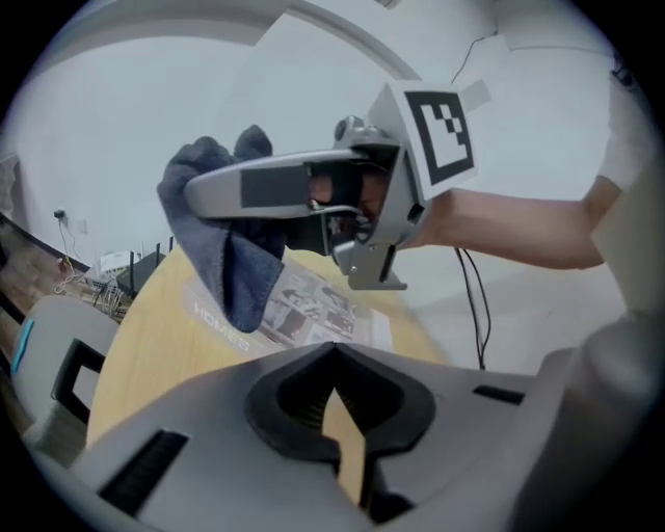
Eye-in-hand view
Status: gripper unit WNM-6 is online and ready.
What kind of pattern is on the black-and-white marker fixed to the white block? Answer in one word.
Checkered
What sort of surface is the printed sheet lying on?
It is lying on a light wooden tabletop with a curved edge.
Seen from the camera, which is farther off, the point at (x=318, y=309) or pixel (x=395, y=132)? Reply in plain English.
That's the point at (x=318, y=309).
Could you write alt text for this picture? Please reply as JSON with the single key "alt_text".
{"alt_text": "A hand-held gripper holds up a dark blue-grey cloth above a table, with a white wall behind."}
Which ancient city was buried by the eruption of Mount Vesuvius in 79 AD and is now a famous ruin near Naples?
The city was Pompeii.
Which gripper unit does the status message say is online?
The unit that is online is WNM-6.
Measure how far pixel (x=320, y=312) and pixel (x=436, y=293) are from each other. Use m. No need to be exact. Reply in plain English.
That's roughly 0.41m.
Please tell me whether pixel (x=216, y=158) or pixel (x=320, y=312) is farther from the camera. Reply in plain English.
The farther one is pixel (x=320, y=312).
